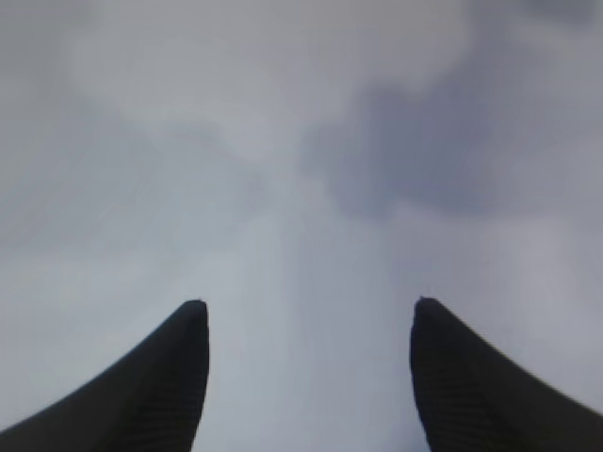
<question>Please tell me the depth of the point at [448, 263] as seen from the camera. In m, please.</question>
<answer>About 0.230m</answer>
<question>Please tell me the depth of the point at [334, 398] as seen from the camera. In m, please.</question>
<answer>About 0.236m</answer>
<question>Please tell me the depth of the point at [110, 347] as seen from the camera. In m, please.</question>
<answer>About 0.237m</answer>
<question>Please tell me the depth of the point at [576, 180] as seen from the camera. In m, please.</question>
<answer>About 0.226m</answer>
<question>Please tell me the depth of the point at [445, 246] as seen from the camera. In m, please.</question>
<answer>About 0.230m</answer>
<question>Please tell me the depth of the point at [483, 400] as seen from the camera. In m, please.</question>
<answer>About 0.078m</answer>
